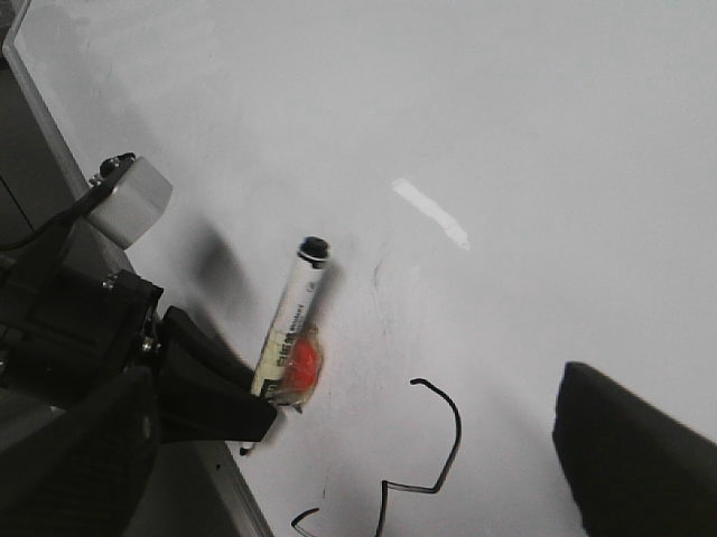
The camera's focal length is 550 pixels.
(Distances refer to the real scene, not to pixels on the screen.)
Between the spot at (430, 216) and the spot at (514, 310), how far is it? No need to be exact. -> Around 6 centimeters.
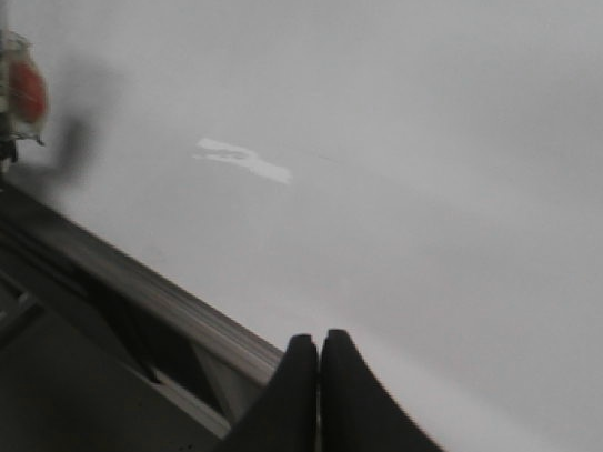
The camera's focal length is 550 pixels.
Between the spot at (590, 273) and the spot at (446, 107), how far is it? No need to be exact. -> Around 8 centimeters.
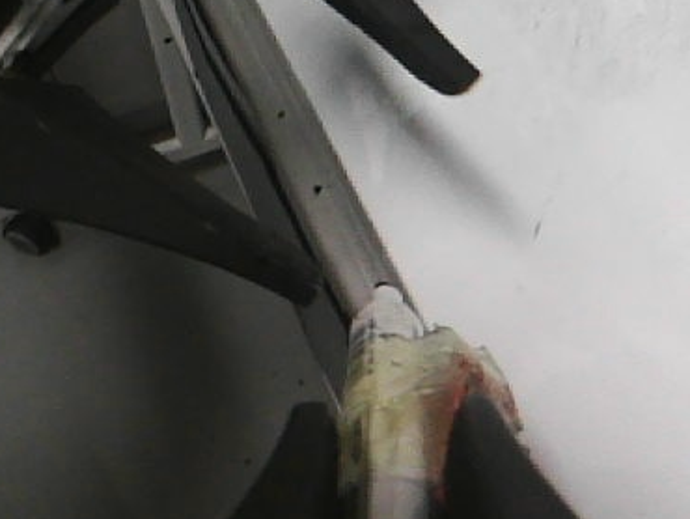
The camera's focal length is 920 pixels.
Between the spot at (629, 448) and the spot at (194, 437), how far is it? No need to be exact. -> Around 94 centimeters.
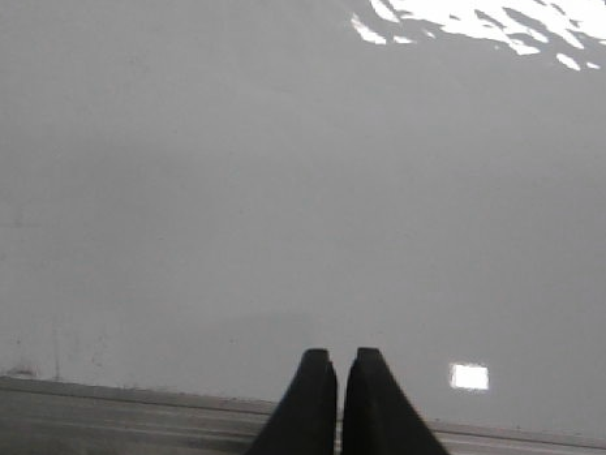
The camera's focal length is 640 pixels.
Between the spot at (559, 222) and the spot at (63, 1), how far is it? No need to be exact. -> Around 14 centimeters.
